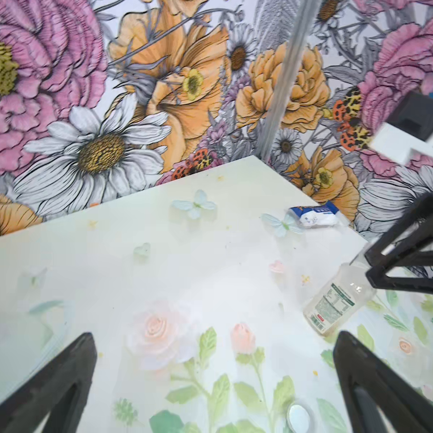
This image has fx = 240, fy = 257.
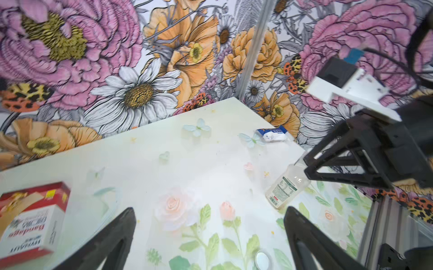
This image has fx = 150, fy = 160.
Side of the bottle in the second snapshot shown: right.
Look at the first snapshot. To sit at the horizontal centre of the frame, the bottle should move left.
